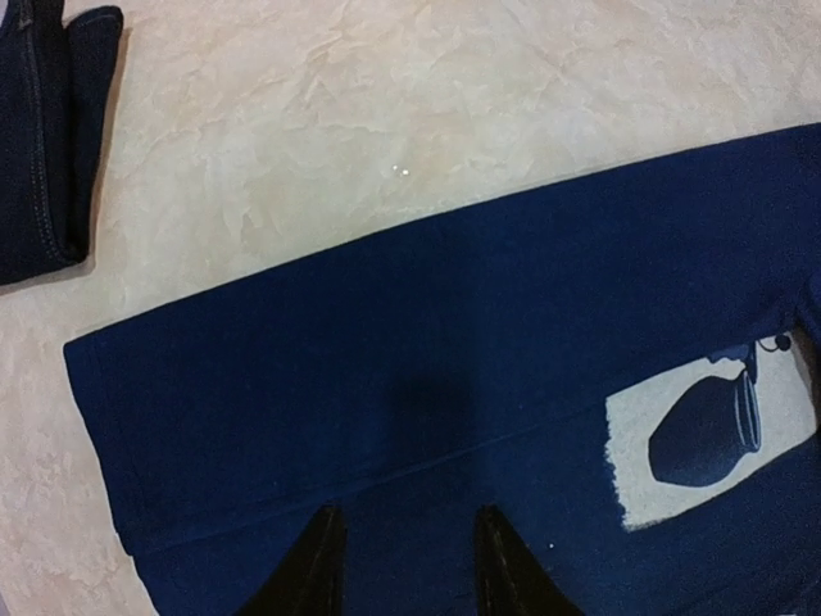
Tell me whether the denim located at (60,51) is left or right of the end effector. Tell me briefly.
Looks like left.

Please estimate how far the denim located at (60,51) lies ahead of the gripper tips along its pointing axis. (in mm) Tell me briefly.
The denim located at (60,51): 177 millimetres.

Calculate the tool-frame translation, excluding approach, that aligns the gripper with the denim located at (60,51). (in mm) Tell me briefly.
Move the gripper 227 millimetres left and 155 millimetres up.

